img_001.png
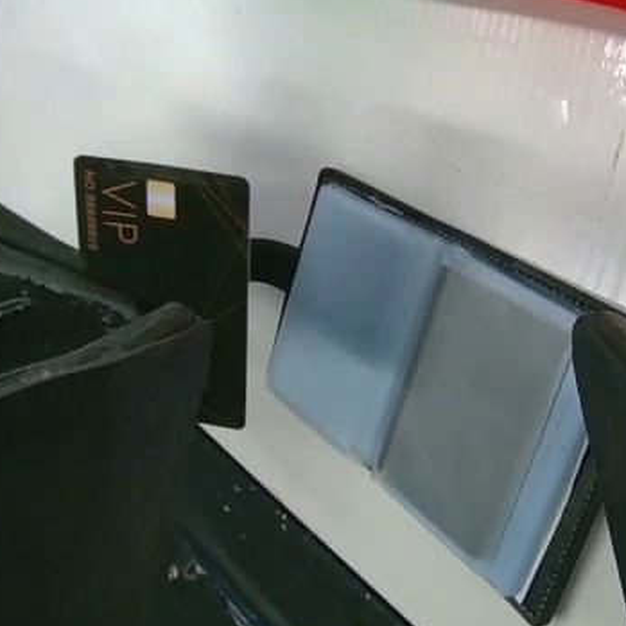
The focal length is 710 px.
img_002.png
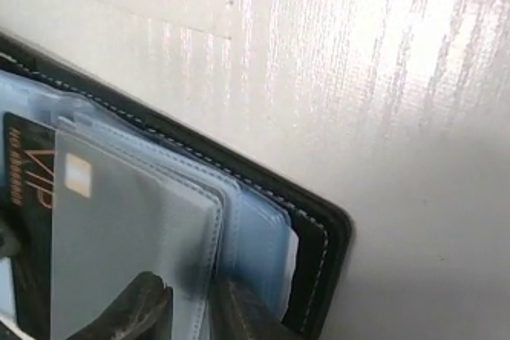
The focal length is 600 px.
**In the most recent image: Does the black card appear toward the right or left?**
left

